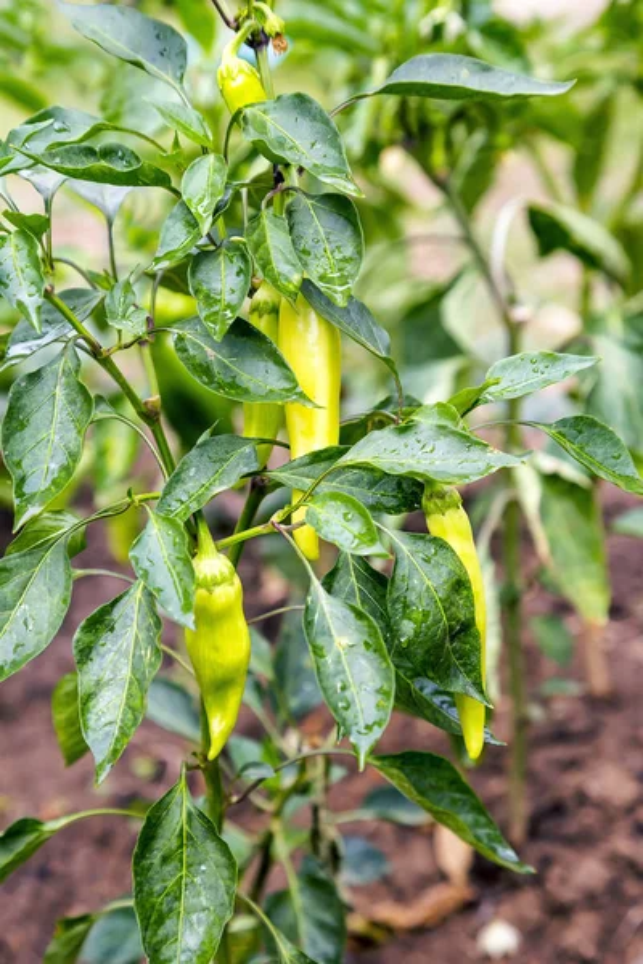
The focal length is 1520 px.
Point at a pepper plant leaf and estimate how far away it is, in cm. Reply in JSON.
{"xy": [462, 81], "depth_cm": 69.3}
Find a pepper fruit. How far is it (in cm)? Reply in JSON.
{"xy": [465, 550], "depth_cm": 70.0}
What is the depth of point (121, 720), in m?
0.652
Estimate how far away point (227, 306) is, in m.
0.663
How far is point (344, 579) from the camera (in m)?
0.694
